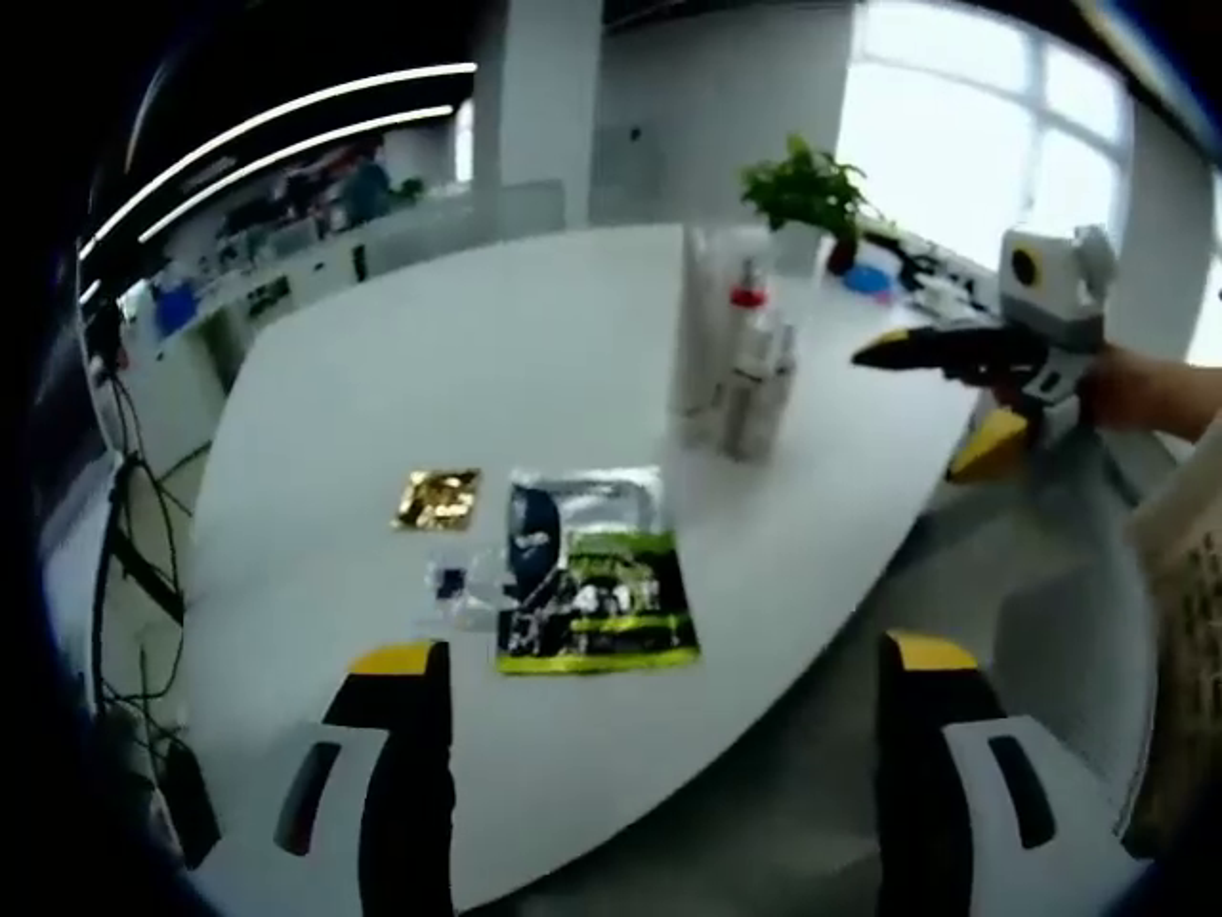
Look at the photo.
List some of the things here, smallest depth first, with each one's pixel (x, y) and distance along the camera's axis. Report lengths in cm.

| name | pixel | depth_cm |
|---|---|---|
| clear plastic bag | [464, 587] | 23.4 |
| green black packet | [594, 566] | 25.4 |
| gold foil packet | [432, 499] | 28.6 |
| green potted plant | [808, 199] | 77.9 |
| blue object | [863, 279] | 79.8 |
| blue object | [367, 195] | 225.0 |

